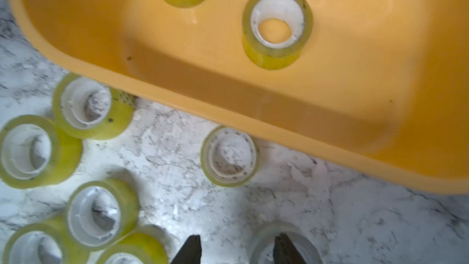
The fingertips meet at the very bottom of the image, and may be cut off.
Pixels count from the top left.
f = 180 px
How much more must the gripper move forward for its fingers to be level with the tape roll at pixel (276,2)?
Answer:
9.5cm.
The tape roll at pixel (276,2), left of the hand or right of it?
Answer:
Right.
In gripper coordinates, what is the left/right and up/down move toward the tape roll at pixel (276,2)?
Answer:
Right: 2.5cm, up: 11.4cm.
